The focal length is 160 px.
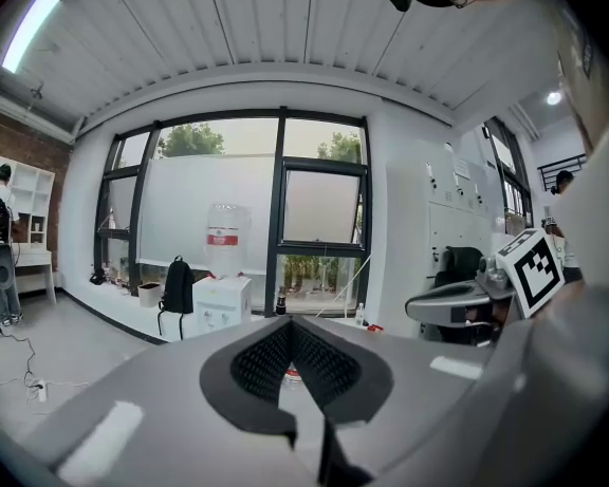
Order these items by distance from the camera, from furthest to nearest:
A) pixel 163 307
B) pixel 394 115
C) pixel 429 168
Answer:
1. pixel 394 115
2. pixel 163 307
3. pixel 429 168

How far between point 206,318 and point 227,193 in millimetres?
1178

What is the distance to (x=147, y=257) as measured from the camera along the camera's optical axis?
1.363 metres

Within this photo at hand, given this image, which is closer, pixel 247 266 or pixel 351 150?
pixel 247 266

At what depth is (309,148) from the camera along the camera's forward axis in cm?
155.6

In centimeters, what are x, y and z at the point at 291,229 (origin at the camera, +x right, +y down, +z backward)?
(-13.0, -13.7, -156.6)

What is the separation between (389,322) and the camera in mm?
1094

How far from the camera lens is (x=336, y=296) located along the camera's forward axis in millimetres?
1677

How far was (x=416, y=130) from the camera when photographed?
132.6 centimetres

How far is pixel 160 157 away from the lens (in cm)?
135.5

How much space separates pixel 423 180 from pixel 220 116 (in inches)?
82.77

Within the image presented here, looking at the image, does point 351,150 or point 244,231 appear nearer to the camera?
point 244,231

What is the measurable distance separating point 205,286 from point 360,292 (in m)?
1.398

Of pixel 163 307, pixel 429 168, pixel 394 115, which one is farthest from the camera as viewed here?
pixel 394 115

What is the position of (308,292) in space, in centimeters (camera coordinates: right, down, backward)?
(4.2, 51.1, -163.9)

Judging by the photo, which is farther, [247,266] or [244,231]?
[247,266]

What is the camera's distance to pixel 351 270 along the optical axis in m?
1.686

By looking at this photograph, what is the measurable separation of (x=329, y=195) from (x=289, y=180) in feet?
1.455

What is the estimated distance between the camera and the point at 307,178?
61.66 inches

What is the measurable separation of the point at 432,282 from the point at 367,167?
1246mm

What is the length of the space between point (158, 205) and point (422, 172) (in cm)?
246.8

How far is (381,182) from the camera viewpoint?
53.37 inches

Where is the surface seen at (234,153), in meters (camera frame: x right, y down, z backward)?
(-0.736, -0.959, -1.459)
